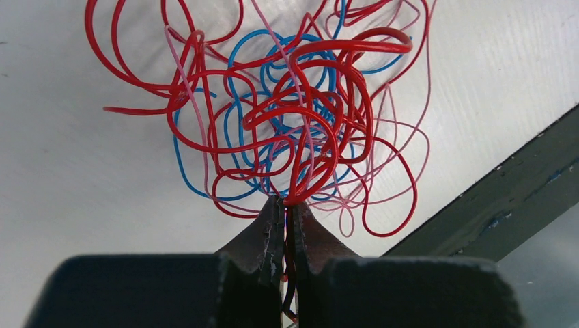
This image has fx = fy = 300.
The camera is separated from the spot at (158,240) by 19.9 cm.
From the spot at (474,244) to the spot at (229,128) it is 27.5 cm.
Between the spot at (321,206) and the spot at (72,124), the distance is 16.1 cm.
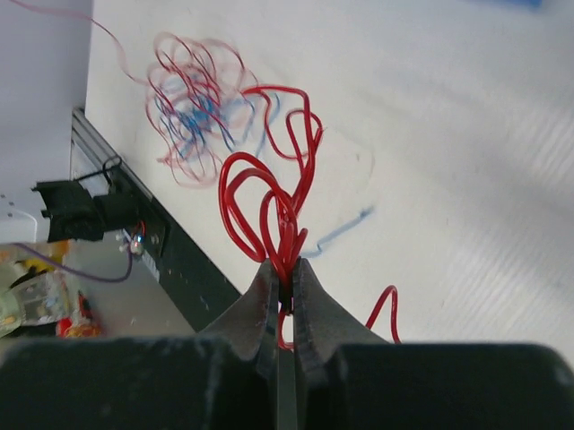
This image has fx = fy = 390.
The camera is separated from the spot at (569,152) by 24.7 cm.
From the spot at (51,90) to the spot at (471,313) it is 82.9 cm.
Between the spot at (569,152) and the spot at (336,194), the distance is 18.7 cm.
